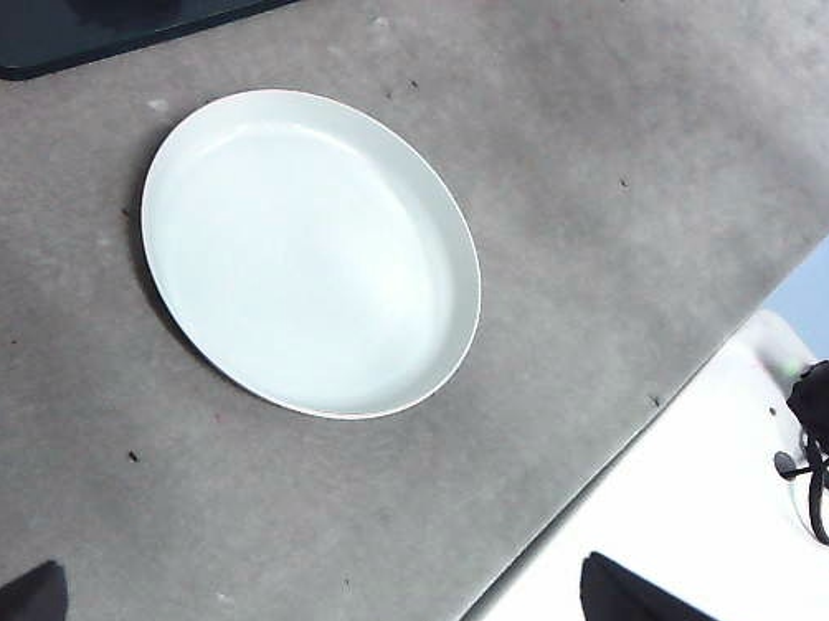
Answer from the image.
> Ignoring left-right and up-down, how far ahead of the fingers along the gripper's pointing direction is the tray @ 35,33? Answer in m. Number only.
0.307
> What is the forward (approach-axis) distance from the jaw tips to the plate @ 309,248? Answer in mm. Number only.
297
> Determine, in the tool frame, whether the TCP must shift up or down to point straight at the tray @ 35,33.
up
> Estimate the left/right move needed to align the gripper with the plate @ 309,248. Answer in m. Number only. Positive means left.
+0.010
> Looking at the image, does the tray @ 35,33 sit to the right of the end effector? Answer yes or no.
No
